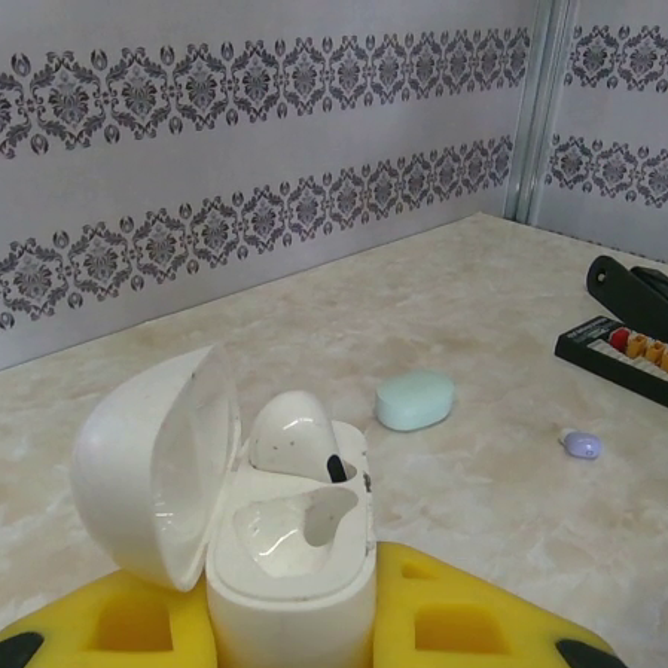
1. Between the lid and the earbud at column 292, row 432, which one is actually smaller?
earbud
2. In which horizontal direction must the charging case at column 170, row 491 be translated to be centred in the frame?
right
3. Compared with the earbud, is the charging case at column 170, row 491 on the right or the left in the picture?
left
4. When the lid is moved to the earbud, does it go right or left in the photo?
right
